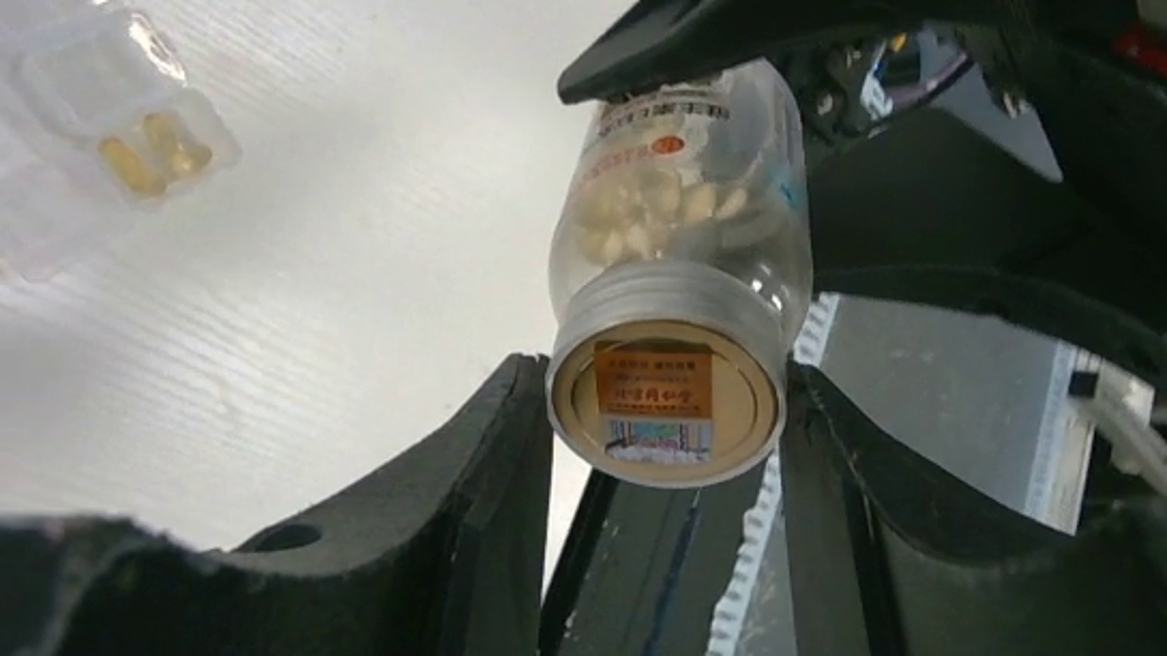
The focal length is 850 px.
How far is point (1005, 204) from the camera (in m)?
0.172
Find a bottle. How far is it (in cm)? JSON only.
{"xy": [678, 262], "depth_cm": 14.0}
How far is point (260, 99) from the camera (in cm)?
31.1
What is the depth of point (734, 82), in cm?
17.4
